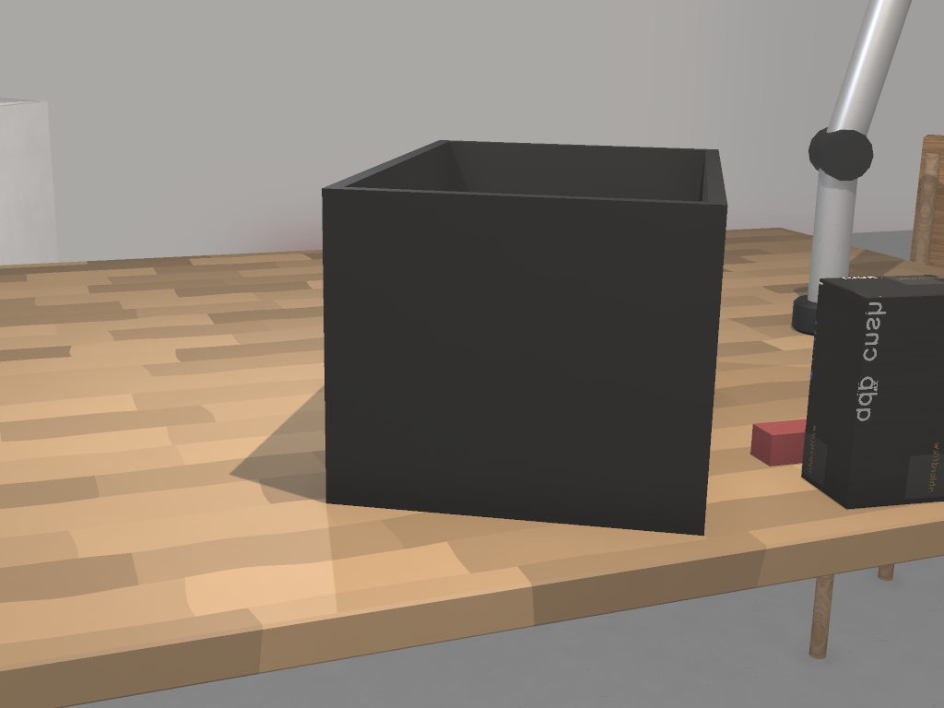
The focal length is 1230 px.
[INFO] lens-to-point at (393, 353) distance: 819 millimeters
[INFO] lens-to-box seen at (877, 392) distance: 843 millimeters
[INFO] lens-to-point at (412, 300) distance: 808 millimeters
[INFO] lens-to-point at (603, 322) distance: 789 millimeters
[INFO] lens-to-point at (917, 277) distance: 891 millimeters
